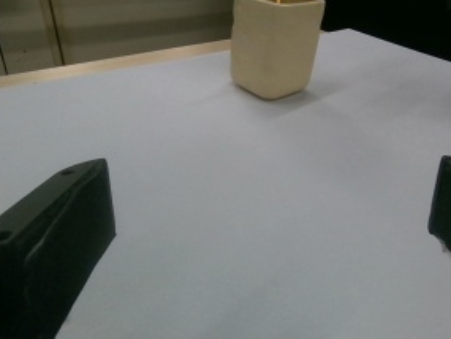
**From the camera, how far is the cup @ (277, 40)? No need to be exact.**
0.36 meters

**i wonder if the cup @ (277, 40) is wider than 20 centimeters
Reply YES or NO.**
NO

